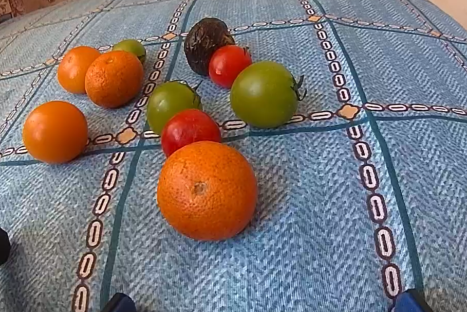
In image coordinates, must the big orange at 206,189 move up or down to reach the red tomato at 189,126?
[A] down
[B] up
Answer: B
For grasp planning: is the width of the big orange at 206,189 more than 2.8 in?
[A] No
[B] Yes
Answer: A
